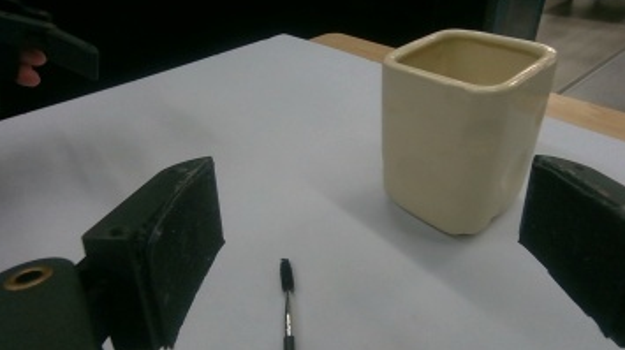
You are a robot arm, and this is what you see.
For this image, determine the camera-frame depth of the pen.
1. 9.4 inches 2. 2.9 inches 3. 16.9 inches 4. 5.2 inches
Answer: 1.
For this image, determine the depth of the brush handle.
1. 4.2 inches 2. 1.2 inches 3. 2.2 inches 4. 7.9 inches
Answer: 4.
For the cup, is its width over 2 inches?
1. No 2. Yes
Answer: 2.
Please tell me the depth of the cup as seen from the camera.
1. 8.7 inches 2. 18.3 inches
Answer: 1.
